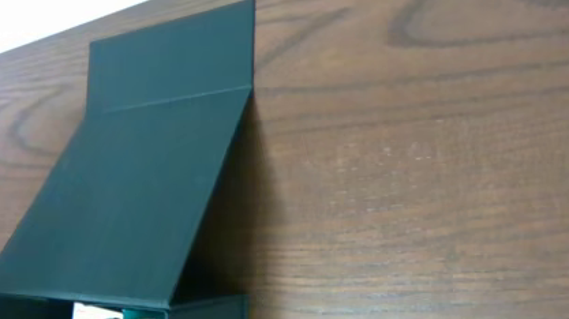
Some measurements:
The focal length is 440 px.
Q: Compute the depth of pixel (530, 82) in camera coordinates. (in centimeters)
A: 26.0
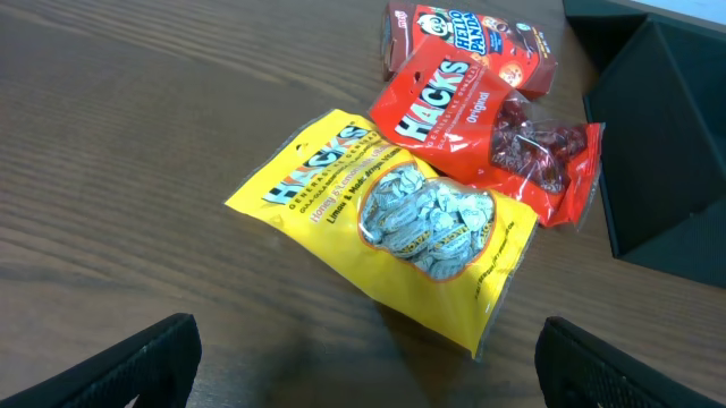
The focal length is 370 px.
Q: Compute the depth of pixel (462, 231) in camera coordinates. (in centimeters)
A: 19.1
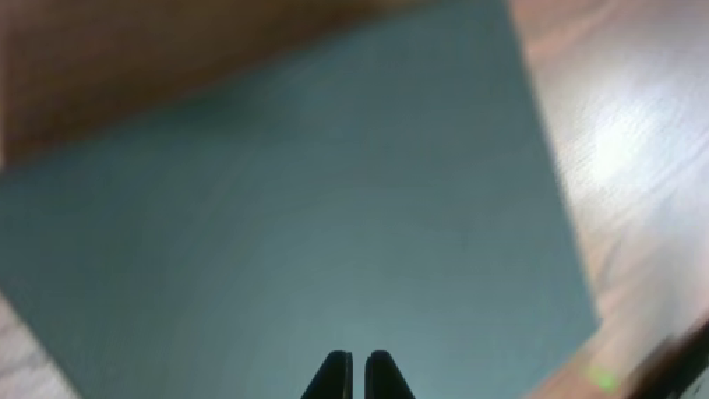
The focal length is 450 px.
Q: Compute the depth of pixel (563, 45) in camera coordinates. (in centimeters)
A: 31.7
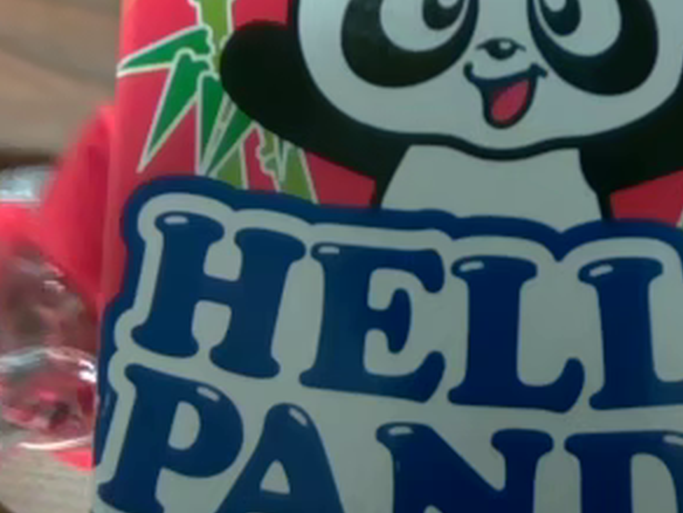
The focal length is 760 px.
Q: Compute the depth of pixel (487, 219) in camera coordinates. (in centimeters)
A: 5.5
